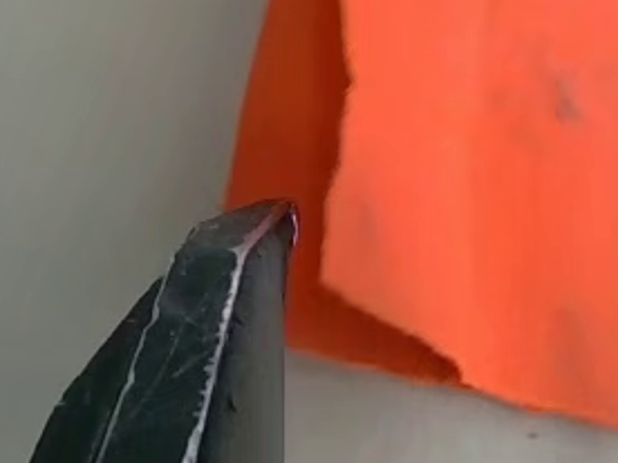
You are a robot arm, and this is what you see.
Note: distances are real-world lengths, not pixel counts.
measured distance the spot at (350,195) to the spot at (251,173) - 2.2 centimetres
the spot at (554,155) camera range - 13.8 centimetres
estimated 3D distance, the spot at (531,341) to the spot at (551,408) - 1.0 centimetres
